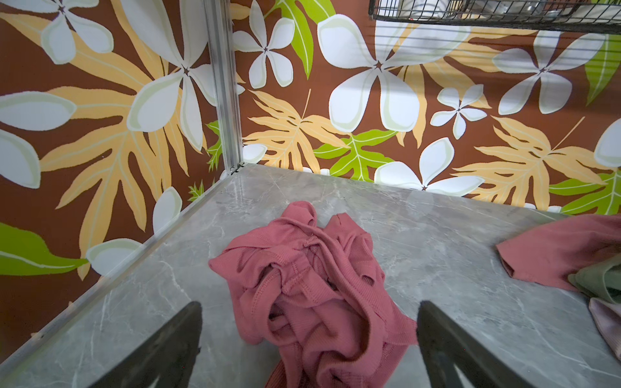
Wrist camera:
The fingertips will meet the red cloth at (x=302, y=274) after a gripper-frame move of 0.4 cm left, 7.6 cm down and 9.6 cm forward.
